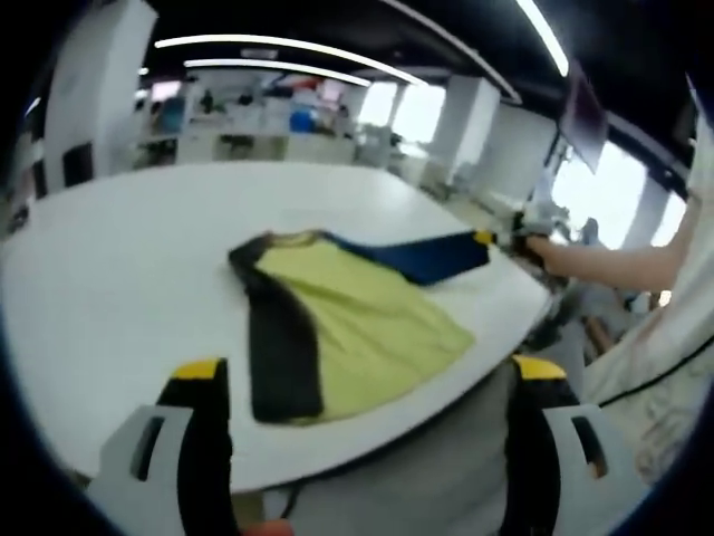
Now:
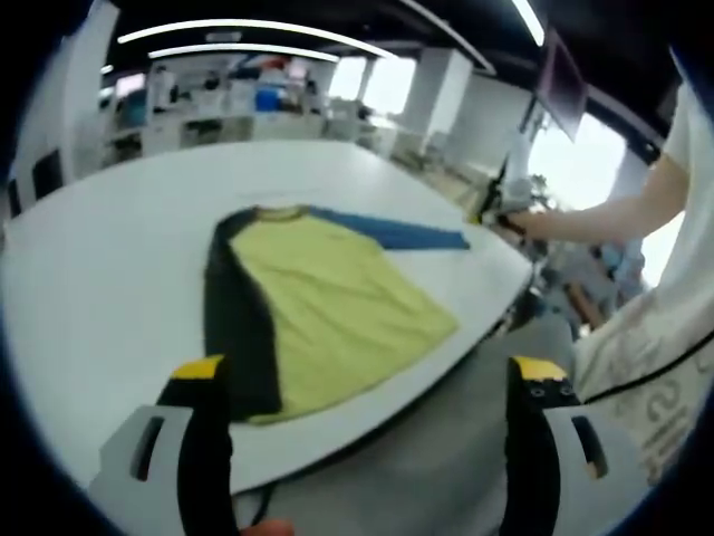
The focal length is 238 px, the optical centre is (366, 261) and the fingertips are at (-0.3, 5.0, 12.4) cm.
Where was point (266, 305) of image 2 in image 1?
[301, 318]
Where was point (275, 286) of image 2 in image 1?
[308, 301]
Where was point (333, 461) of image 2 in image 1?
[362, 463]
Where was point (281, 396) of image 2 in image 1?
[323, 401]
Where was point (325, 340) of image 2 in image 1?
[357, 351]
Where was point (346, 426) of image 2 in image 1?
[377, 430]
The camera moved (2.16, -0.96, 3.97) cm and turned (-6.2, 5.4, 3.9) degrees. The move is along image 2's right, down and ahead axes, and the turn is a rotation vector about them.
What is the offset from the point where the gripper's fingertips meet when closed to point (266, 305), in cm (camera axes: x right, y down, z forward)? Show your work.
Match in image 1: (301, 318)
Lens distortion: too large to triangulate
Estimated depth ≈ 31.1 cm
Right of the camera ≈ -14.2 cm
Down from the camera ≈ 6.2 cm
From the fingertips = (right, down, depth) - fingertips = (-14.2, 6.2, 31.1) - (-0.3, 5.0, 12.4) = (-13.9, 1.2, 18.7) cm
Would closing now pinch that exact spot? no
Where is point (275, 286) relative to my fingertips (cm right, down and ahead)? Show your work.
Match in image 1: (308, 301)
Lens distortion: too large to triangulate
Estimated depth ≈ 34.9 cm
Right of the camera ≈ -14.2 cm
Down from the camera ≈ 3.9 cm
From the fingertips = (right, down, depth) - fingertips = (-14.2, 3.9, 34.9) - (-0.3, 5.0, 12.4) = (-13.9, -1.1, 22.5) cm
Would closing now pinch that exact spot? no
